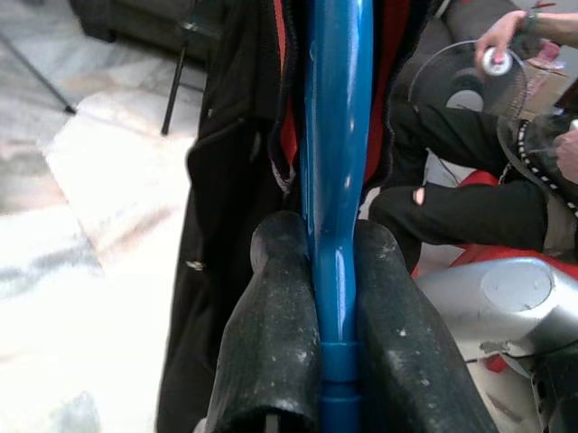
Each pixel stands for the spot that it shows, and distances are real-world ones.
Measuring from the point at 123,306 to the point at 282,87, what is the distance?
0.94 metres

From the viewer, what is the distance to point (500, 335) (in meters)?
0.33

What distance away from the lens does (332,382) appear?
6.3 cm

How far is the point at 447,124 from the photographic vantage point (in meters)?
1.08

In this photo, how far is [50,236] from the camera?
962 mm

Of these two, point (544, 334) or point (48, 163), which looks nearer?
point (544, 334)

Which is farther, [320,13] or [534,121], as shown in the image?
[534,121]

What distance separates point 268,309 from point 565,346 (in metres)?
0.35

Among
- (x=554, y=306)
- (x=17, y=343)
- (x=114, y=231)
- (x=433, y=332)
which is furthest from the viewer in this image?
(x=114, y=231)

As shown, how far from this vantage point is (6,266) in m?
0.89

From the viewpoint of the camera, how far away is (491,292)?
1.085 ft

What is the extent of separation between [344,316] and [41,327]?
97.9 centimetres

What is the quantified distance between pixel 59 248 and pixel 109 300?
0.21m

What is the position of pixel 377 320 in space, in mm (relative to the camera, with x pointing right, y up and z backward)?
(14, -17, -62)

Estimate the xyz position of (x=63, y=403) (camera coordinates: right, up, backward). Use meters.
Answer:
(-0.470, -0.378, -0.740)

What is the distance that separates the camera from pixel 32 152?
1131mm

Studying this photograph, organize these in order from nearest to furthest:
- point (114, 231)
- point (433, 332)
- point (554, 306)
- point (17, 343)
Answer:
1. point (433, 332)
2. point (554, 306)
3. point (17, 343)
4. point (114, 231)

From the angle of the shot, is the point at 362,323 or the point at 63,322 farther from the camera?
the point at 63,322

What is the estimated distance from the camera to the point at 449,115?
1.08 metres

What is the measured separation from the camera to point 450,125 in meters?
1.07

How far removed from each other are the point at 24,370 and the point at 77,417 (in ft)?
0.51

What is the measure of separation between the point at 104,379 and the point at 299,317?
89.4cm

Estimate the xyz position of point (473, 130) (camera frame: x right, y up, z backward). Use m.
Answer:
(0.512, 0.252, -1.032)
